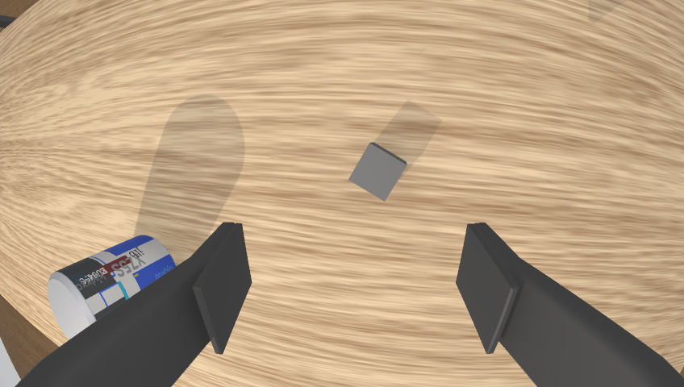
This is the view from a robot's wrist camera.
At what distance from the camera does the can at (105, 281) appear, in m? Digits only.
Answer:
0.181
From the viewpoint of this shot, is the cube at (377, 171) under 0.08 meters away? (yes/no)
Answer:
No
what's the gap in depth from point (581, 272) to point (236, 379)
Use m. Digits only.
Answer:
0.082
Is the gap between the camera and point (236, 110) smaller than 0.12 meters? (yes/no)
Answer:
No
Give the depth of point (243, 15) relative to the camera. Use m. Digits only.
Answer:
0.208
What is the true 3D distance from the cube at (377, 171) to the can at (105, 281), in m? Digits only.
Answer:
0.210
what is distance of point (123, 188) to the camera
Use m. Digits only.
Answer:
0.260
What is the Euclidean distance between point (581, 272) and point (138, 91), in m? Digits only.
Answer:
0.407
